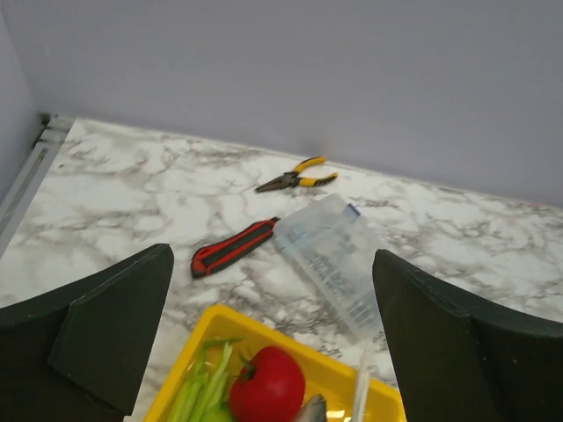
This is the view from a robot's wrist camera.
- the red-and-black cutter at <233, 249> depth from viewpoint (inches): 19
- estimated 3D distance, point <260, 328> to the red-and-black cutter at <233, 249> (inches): 5
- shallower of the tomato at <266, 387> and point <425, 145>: tomato at <266, 387>
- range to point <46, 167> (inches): 20
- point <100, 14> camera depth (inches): 18
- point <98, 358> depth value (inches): 4
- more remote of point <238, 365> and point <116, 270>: point <238, 365>
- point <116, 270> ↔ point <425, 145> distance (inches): 26
